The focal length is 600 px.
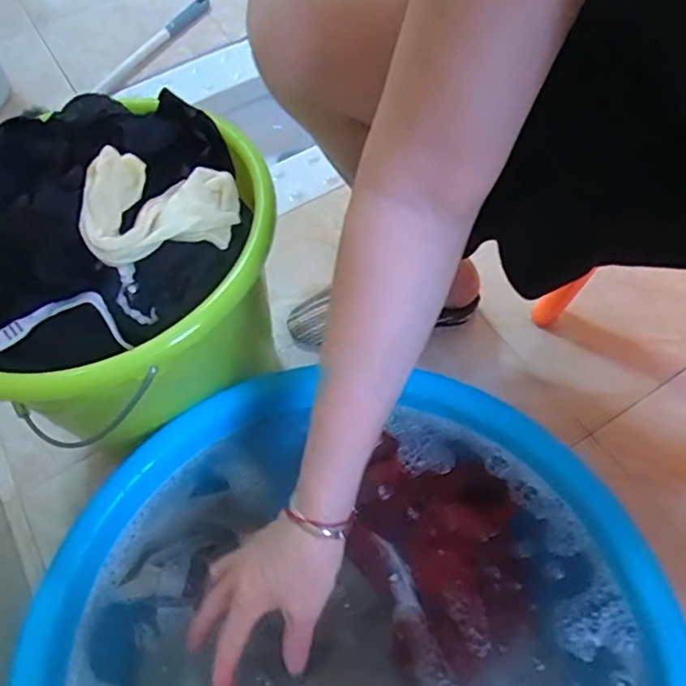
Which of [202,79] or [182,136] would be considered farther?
[202,79]

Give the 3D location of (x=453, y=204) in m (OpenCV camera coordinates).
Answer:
(0.063, -0.078, 0.341)

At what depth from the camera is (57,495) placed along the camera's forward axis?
0.694 m

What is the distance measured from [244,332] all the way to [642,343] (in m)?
0.509

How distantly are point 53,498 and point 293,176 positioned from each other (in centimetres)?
56.9

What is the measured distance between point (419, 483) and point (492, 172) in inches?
11.84

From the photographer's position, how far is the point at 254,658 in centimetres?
47.4

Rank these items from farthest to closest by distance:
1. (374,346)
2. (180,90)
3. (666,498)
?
1. (180,90)
2. (666,498)
3. (374,346)

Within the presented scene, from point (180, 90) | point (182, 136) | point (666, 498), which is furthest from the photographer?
point (180, 90)

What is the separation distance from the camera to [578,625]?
0.473m

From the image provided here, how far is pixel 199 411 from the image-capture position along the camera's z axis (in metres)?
0.553

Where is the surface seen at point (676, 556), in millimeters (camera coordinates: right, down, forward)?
(352, 225, 635)

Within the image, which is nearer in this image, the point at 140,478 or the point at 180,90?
the point at 140,478

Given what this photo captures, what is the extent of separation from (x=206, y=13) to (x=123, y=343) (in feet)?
3.070

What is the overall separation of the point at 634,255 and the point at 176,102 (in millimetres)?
444

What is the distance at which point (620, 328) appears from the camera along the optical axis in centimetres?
76.7

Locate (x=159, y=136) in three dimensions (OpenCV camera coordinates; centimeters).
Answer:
(-15.2, -17.1, 49.8)

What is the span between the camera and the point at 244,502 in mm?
564

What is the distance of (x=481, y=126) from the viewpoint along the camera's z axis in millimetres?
301

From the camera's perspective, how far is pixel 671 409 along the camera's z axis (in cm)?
70.6

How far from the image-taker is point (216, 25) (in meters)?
1.146

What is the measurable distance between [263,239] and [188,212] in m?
0.060

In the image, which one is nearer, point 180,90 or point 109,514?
point 109,514
